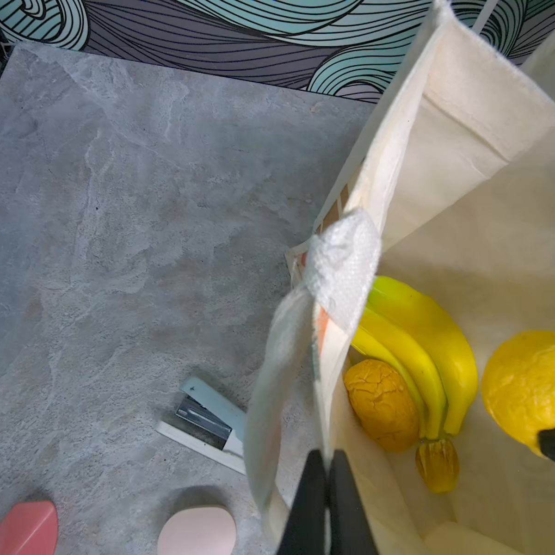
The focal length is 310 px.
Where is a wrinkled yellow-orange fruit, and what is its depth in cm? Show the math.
Pixel: (382, 403)
Edge pixels: (358, 417), (409, 394)
Apparent size = sqrt((409 - 358)^2 + (417 - 394)^2) = 56 px
Real size: about 5.2 cm
Distance = focal length * real size / apparent size = 310 * 5.2 / 56 = 28.8 cm
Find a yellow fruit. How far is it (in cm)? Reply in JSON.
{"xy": [549, 378], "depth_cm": 14.5}
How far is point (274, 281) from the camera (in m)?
0.378
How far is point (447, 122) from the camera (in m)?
0.143
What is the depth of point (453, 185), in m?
0.173
